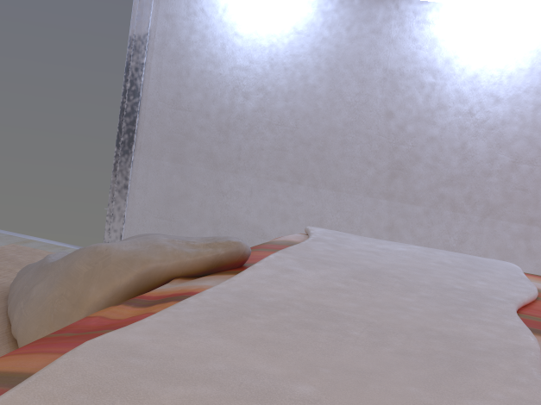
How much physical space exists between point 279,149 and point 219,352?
8.23 feet

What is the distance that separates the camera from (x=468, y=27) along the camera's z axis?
305 cm

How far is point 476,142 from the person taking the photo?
10.1 feet

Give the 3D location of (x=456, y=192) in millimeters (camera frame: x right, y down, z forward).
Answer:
(763, -41, 3111)

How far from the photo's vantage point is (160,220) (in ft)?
11.5

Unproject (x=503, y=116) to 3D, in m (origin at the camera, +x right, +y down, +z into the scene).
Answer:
(0.93, -0.34, 3.04)

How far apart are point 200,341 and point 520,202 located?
2441mm

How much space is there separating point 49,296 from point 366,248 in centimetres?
67

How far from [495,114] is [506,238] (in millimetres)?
503

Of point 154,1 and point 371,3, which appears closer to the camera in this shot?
point 371,3

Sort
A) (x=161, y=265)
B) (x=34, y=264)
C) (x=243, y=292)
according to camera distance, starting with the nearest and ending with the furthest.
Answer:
(x=243, y=292)
(x=161, y=265)
(x=34, y=264)

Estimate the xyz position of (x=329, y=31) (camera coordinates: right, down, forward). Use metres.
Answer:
(0.25, -0.72, 3.21)

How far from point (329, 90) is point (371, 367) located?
96.9 inches

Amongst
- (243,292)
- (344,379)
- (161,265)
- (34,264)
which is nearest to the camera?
(344,379)

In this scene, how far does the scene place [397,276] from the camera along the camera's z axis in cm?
140

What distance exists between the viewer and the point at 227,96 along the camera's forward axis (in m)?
3.36

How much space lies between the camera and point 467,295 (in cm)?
133

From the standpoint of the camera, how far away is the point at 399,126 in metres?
3.16

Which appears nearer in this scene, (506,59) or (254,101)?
(506,59)

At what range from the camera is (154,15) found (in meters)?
3.43

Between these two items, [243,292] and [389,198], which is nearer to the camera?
[243,292]

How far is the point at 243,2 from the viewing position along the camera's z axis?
10.8 feet

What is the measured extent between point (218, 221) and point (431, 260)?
1.89 metres
